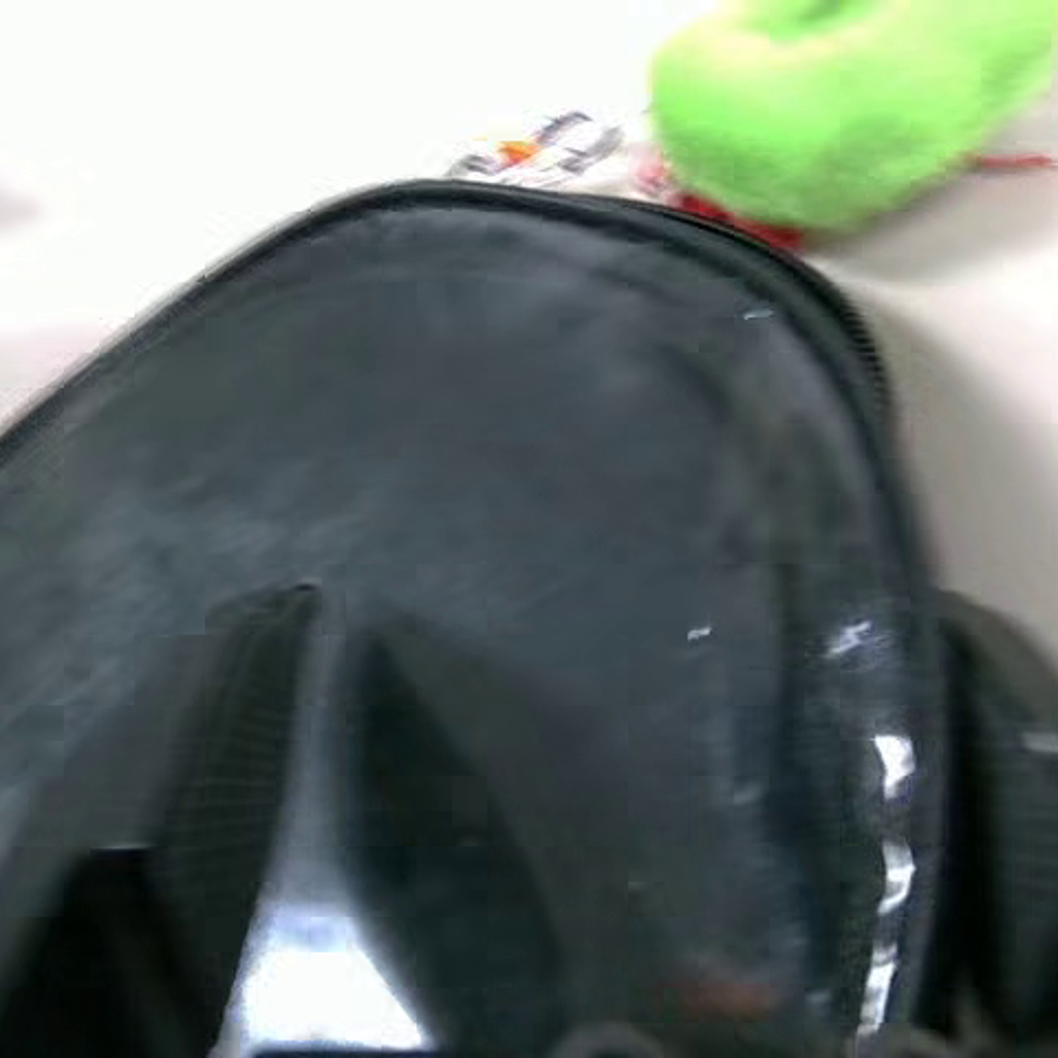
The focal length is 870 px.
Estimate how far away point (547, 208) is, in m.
0.140
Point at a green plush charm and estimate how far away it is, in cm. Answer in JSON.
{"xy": [803, 111], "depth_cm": 12.8}
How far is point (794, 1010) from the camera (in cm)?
7.2
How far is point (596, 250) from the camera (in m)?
0.133
